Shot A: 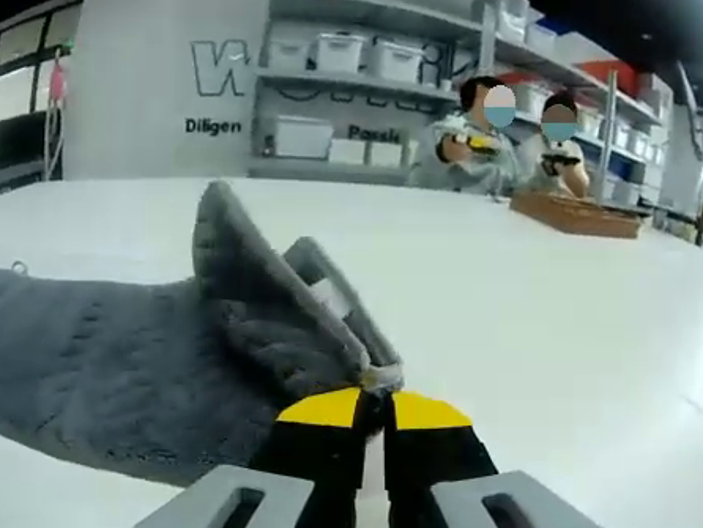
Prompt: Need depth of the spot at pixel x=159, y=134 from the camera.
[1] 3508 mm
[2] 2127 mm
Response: 2

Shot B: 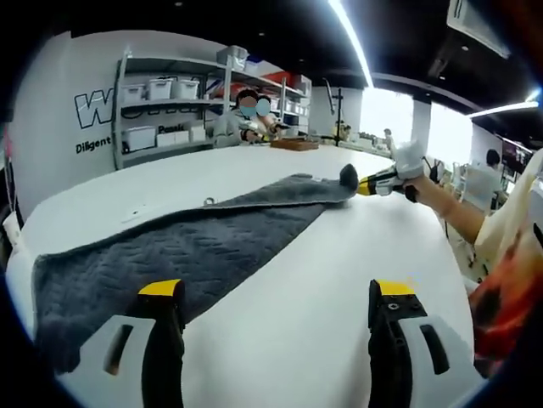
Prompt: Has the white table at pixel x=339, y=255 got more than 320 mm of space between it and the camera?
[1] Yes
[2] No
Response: 2

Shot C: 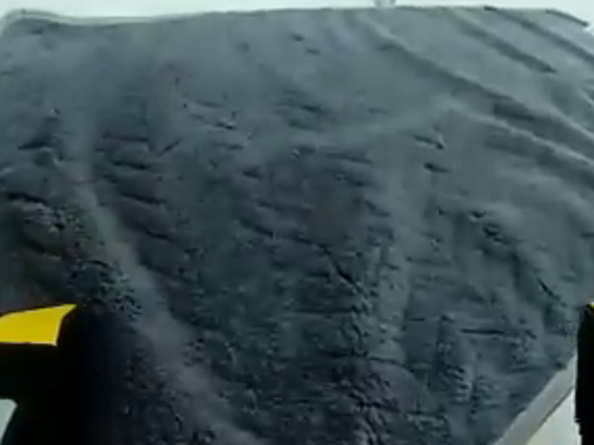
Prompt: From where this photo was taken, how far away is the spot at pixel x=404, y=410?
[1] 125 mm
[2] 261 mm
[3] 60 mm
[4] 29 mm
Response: 1

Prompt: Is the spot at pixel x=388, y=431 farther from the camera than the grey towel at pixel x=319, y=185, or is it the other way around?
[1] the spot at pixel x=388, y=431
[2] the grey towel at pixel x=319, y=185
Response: 2

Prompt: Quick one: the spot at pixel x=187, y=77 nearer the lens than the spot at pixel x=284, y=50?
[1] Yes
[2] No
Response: 1

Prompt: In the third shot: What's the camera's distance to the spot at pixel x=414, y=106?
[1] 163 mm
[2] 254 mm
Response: 2

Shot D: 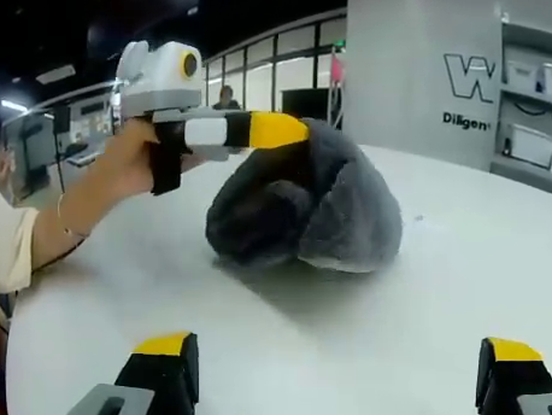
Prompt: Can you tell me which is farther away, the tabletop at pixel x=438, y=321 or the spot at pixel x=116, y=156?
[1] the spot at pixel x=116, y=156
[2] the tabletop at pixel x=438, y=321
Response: 1

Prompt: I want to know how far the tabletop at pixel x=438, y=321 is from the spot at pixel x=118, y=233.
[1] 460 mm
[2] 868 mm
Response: 1

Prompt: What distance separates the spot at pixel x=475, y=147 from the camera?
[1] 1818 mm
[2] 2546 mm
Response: 1

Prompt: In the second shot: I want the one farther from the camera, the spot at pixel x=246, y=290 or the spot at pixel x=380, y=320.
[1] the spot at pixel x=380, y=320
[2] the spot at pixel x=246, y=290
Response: 2

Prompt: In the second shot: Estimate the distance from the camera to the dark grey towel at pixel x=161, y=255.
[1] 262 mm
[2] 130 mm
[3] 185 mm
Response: 3

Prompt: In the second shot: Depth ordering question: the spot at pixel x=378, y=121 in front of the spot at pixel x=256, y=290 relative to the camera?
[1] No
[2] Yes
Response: 1

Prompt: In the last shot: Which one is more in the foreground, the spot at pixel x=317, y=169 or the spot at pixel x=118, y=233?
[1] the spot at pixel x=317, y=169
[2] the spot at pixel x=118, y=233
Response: 1

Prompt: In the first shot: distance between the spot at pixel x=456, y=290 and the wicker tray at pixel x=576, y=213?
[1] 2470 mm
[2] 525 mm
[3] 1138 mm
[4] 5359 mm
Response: 2

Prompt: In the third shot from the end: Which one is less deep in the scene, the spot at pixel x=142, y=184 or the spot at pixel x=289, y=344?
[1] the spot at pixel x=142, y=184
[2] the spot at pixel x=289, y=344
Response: 2

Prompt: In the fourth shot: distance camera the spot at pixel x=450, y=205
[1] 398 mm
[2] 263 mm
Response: 1

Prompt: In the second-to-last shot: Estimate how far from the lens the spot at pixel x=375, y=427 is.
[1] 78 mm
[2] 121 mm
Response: 2

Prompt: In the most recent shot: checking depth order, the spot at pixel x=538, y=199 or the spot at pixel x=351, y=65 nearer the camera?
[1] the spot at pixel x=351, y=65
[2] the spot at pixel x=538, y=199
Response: 2

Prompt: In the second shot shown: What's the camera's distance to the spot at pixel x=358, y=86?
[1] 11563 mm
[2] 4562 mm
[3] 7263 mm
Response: 2

